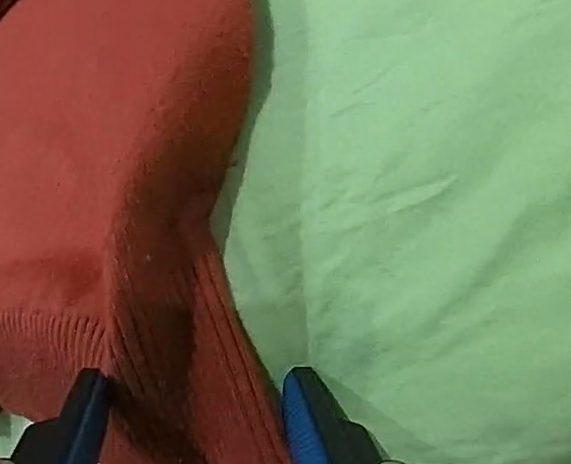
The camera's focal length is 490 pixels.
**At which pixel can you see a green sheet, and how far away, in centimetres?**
(554, 63), 9cm

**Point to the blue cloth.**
I'd need a view that shows the blue cloth, and this one doesn't.

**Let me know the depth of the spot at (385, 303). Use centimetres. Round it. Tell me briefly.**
Around 11cm.

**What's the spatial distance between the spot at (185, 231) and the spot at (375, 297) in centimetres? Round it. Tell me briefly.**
6cm

